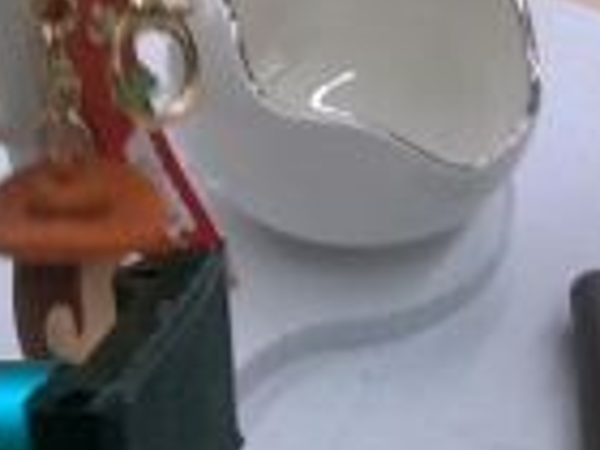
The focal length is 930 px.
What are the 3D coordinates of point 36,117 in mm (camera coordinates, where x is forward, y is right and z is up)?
(206, -55, 22)

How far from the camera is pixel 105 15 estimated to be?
0.190m

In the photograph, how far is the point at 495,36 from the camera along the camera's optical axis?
0.364m

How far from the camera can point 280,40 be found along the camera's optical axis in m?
0.373

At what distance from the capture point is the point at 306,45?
14.95 inches

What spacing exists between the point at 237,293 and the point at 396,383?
6.4cm

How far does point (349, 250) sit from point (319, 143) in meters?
0.069

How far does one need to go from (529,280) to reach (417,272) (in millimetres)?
50

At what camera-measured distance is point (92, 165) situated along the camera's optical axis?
20.4 cm

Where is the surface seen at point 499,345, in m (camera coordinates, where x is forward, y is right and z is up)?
(0.338, 0.074, -0.045)

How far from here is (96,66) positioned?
0.196 metres

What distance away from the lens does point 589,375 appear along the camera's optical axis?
0.989 feet

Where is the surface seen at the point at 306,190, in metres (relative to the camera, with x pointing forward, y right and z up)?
(0.309, 0.003, 0.011)

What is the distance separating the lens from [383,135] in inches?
11.41

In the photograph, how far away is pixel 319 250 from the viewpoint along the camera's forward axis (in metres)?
0.351

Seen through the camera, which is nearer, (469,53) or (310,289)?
(310,289)

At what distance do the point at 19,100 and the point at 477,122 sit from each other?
0.679ft

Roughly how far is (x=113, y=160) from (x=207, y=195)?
16.5 centimetres

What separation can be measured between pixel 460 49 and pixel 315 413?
6.26 inches
